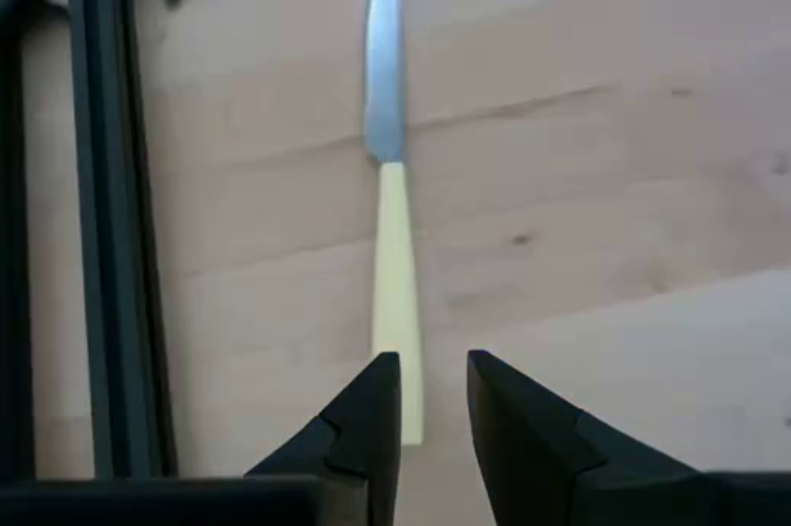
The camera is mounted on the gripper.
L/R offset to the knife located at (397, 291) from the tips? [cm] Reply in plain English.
For the knife located at (397, 291): 0.4 cm left.
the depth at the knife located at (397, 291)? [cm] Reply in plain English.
Looks like 19.6 cm.
